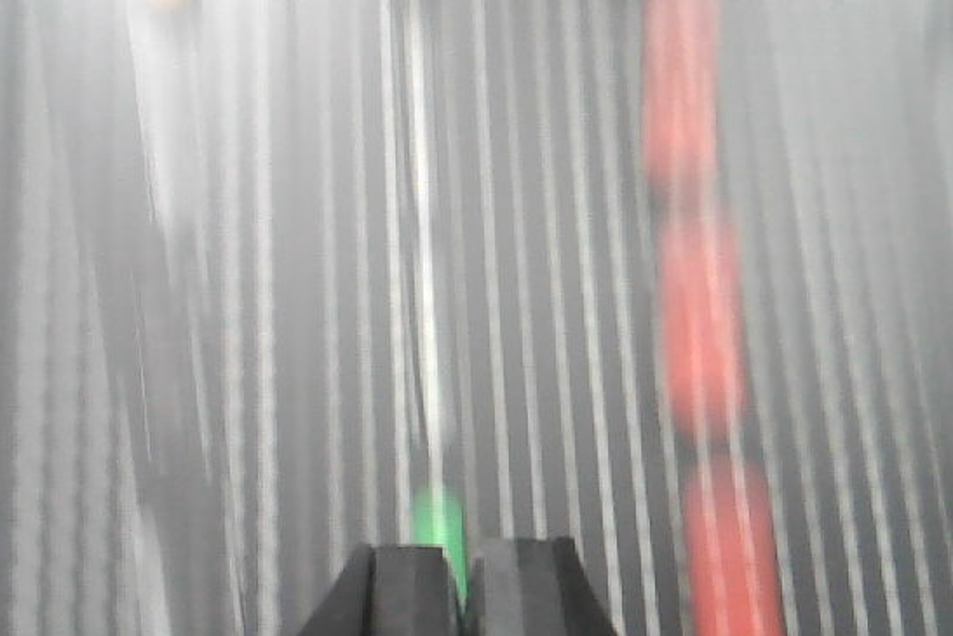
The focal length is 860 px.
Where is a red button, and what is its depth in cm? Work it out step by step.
Position in the image: (722, 619)
Edges: (692, 591), (775, 581)
Apparent size = sqrt((775 - 692)**2 + (591 - 581)**2) = 84 px
Physical size ~ 3.8 cm
Depth = focal length * physical size / apparent size = 860 * 3.8 / 84 = 38.9 cm
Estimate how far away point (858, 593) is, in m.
0.394
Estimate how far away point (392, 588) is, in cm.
10.5
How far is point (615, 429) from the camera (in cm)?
41.0
